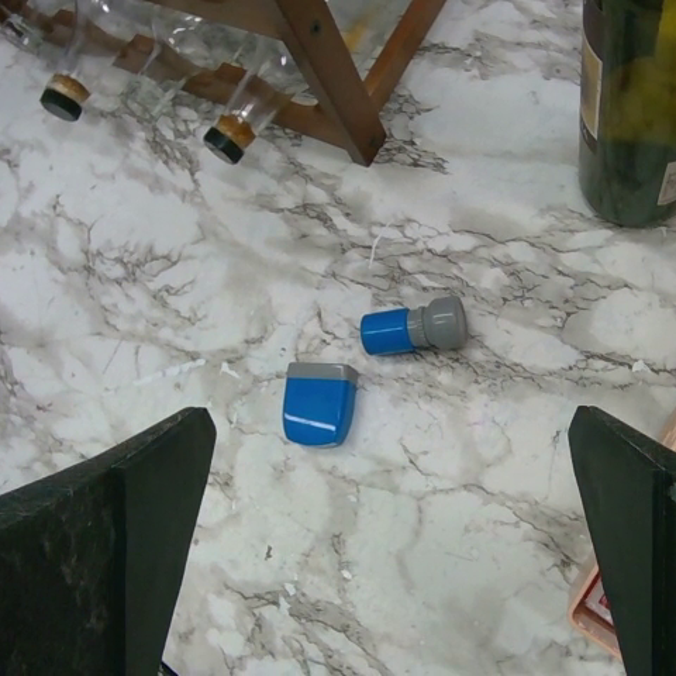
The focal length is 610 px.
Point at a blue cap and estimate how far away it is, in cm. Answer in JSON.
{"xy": [321, 383], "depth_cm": 38.9}
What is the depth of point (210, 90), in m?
0.48
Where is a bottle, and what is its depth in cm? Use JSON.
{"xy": [666, 48], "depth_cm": 24.6}
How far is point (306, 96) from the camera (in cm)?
44.2
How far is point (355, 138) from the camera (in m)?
0.42
